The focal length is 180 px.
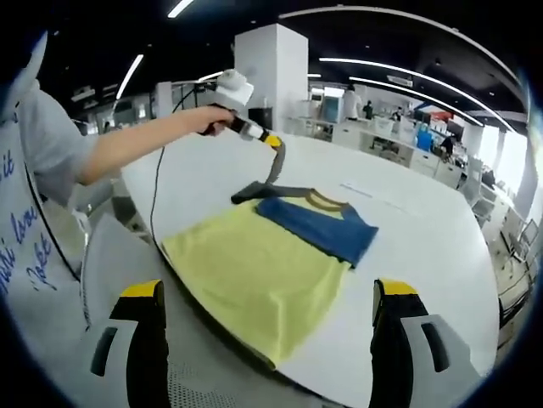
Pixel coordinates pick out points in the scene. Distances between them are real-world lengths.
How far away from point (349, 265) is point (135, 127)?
470 millimetres

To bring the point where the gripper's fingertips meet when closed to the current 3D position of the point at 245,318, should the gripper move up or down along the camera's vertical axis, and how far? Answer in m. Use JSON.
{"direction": "down", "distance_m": 0.116}

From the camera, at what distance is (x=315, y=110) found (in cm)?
248.0

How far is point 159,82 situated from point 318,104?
5.809 meters

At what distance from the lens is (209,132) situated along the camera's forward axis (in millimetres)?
329

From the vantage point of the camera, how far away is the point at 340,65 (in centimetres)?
425.4

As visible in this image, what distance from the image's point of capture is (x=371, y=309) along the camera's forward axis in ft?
0.763

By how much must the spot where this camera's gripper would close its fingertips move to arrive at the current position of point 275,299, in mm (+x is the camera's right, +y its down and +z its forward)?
(-1, 96, 131)

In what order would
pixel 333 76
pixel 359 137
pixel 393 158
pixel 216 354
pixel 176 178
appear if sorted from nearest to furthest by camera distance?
pixel 216 354 < pixel 176 178 < pixel 359 137 < pixel 393 158 < pixel 333 76

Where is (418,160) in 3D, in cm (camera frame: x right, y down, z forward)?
(189.1, -56.2, 162.4)

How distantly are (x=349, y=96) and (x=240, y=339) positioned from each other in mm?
4938

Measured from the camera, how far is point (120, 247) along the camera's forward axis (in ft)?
0.819

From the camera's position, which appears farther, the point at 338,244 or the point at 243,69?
the point at 243,69

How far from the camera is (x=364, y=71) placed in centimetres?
419.3

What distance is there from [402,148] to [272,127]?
11.111ft

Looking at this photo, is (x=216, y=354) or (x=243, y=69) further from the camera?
(x=243, y=69)

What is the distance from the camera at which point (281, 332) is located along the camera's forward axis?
8.18 inches

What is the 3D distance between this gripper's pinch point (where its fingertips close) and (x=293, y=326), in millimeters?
155

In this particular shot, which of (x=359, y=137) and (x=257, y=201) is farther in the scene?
(x=359, y=137)

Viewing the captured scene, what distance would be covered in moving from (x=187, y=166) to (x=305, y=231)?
636mm

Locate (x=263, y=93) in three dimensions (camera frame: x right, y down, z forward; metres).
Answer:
(-0.089, -1.928, 2.675)

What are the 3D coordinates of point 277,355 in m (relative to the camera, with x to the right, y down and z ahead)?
(0.011, 0.200, 0.176)

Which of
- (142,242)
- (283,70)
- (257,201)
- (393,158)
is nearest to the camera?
(142,242)

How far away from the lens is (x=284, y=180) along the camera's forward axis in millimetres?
629

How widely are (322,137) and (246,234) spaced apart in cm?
423.6

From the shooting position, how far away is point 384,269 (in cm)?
30.0

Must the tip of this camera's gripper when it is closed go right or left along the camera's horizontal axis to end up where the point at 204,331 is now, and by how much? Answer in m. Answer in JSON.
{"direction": "left", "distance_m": 0.108}
